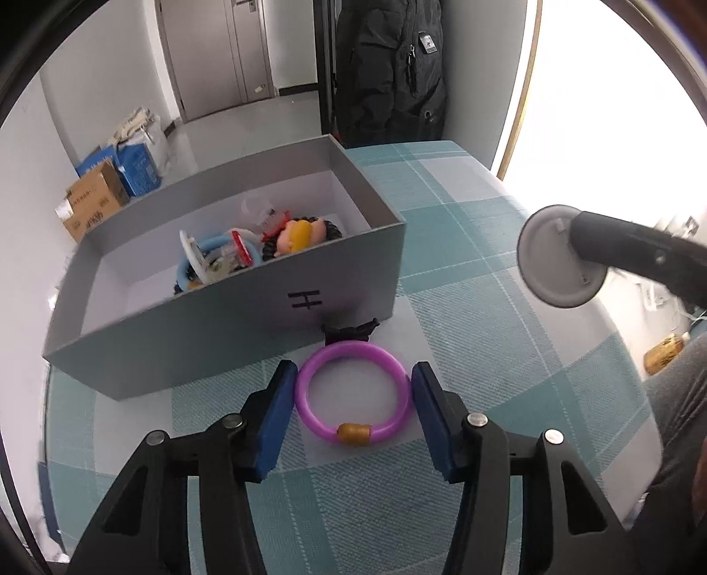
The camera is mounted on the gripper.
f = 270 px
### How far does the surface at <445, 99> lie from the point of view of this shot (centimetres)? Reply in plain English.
35.8 centimeters.

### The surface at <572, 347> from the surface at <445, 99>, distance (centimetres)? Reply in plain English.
44.6 centimeters or so.

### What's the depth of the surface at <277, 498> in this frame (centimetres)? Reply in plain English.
Looks like 9.4 centimeters.

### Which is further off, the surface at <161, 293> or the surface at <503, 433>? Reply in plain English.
The farther one is the surface at <161, 293>.

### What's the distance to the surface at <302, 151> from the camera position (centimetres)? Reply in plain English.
Estimated at 14.6 centimeters.

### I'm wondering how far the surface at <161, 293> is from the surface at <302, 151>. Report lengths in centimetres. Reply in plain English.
Best guess: 13.2 centimeters.

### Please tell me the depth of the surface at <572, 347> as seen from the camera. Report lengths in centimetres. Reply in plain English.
About 12.6 centimeters from the camera.

